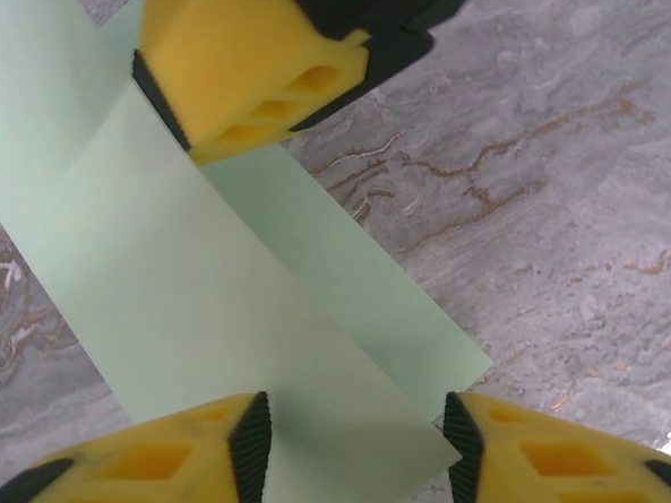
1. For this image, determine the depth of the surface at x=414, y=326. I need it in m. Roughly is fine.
0.13
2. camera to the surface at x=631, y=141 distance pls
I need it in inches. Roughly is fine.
5
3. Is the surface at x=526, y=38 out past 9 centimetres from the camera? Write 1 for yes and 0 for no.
1
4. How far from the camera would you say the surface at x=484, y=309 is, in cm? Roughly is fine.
13
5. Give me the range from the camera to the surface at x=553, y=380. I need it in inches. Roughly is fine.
5
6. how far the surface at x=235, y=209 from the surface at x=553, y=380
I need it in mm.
111
